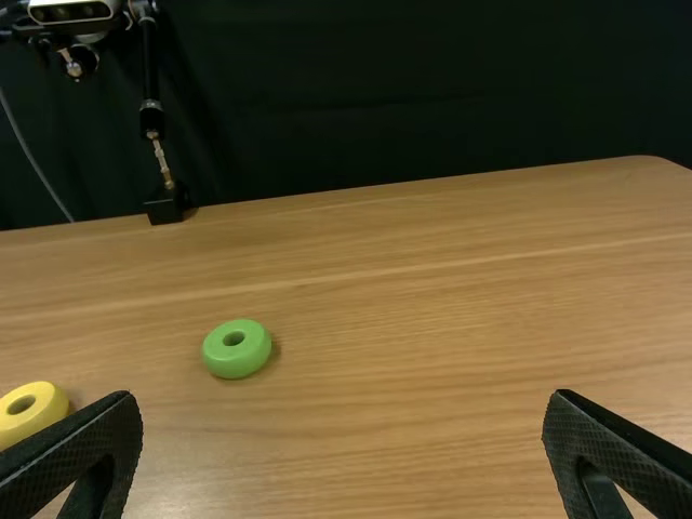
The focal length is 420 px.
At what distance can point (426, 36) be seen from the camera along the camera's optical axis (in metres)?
0.613

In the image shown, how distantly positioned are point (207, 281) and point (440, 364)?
259 millimetres

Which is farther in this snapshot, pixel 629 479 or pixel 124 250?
pixel 124 250

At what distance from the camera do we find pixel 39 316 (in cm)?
42.2

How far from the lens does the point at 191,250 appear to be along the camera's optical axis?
1.660ft

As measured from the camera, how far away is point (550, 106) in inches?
25.89

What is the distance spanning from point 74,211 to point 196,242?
377 millimetres

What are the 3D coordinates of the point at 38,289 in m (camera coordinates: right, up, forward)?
(-0.339, -0.031, 0.468)

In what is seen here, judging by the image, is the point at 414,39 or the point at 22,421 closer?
the point at 22,421

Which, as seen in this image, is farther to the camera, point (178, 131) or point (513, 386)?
point (178, 131)

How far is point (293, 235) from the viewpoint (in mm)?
510

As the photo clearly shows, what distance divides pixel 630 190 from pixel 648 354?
304 mm

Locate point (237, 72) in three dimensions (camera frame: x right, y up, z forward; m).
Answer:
(-0.157, 0.291, 0.643)

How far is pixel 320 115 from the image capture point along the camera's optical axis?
673 mm

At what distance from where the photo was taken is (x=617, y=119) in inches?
26.18

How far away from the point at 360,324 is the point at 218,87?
49.0cm

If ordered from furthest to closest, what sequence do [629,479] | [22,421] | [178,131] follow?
[178,131] → [22,421] → [629,479]

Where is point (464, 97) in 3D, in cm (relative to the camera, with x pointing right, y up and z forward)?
(19.6, 25.7, 65.5)

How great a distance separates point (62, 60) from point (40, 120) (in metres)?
0.242

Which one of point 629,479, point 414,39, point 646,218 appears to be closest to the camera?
point 629,479

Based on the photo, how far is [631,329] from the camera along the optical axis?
31.4 cm

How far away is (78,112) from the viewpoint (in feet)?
2.151

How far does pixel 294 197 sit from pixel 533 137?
40.5 cm
